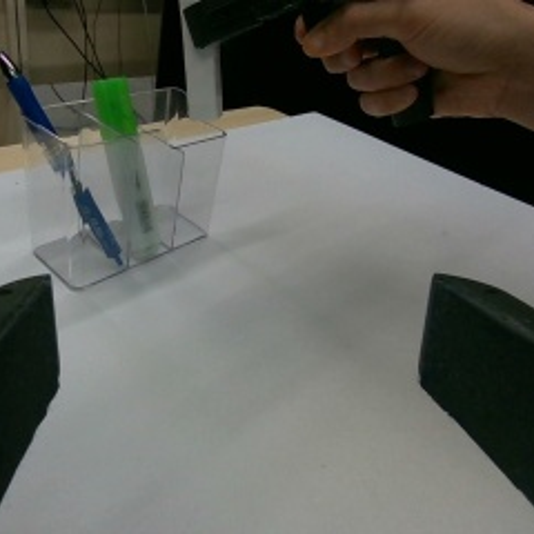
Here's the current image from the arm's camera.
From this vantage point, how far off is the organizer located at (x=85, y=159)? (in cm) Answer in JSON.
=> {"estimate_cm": 26.4}
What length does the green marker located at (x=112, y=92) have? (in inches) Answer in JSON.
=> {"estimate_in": 4.8}
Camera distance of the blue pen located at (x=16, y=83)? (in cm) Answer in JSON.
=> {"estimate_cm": 27.2}
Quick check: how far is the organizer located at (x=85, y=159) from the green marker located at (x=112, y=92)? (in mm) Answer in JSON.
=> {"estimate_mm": 70}
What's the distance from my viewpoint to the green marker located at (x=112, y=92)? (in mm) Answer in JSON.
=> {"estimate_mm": 309}
